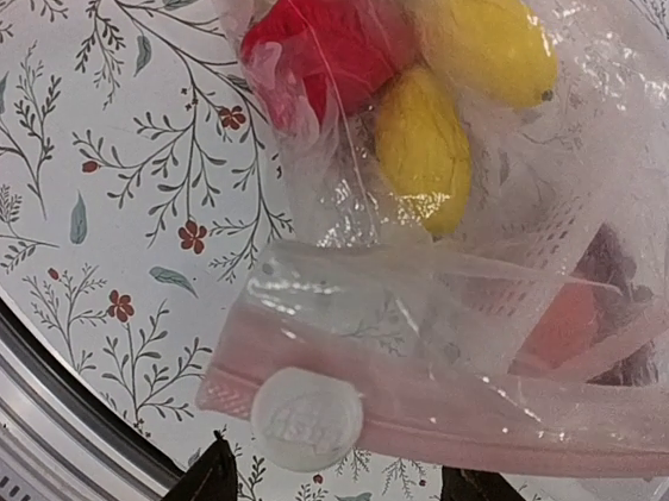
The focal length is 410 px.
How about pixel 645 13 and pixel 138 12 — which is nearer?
pixel 138 12

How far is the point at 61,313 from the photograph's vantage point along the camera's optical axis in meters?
0.212

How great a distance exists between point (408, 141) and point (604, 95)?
235mm

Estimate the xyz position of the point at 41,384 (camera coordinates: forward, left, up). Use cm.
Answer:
(21.1, 19.5, -9.0)

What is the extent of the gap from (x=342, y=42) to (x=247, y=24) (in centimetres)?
8.3

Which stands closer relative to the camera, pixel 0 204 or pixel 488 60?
pixel 488 60

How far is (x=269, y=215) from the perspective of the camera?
23.5 centimetres

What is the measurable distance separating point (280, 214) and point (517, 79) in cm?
15.0

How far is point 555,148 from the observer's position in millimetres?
273

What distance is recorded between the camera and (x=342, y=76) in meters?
0.180

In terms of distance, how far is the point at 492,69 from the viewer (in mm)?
174

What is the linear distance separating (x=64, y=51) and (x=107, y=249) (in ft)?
0.431

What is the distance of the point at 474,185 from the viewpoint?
26.1cm

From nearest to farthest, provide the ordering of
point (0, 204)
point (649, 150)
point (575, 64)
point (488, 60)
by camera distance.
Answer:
point (488, 60) → point (0, 204) → point (575, 64) → point (649, 150)

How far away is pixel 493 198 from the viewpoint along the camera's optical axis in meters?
0.264

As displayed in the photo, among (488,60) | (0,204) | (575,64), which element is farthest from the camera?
(575,64)

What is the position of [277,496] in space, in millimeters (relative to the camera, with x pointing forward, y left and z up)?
(253, 40, -177)

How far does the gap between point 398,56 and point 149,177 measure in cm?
15.4

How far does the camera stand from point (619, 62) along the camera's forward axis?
0.281 m

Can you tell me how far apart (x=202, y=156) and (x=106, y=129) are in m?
0.064

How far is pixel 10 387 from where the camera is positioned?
0.205 metres

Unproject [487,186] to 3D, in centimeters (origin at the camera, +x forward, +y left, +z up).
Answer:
(26.3, -10.5, 4.4)

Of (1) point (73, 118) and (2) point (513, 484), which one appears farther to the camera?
(2) point (513, 484)
